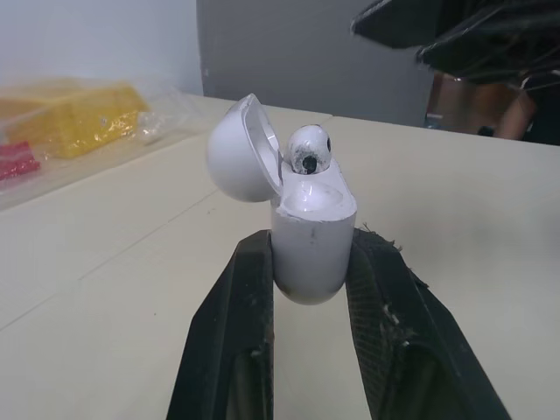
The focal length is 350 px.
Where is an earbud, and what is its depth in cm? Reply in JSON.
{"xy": [308, 153], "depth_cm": 8.2}
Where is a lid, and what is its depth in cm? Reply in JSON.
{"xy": [243, 157], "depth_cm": 7.5}
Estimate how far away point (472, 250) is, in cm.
27.7
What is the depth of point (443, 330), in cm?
6.2
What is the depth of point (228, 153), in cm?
7.5
